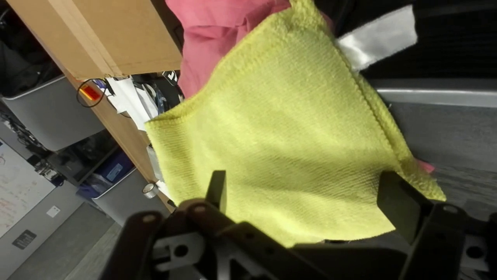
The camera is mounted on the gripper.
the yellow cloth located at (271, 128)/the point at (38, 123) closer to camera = yellow cloth located at (271, 128)
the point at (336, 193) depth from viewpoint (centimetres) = 16.9
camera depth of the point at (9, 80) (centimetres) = 281.2
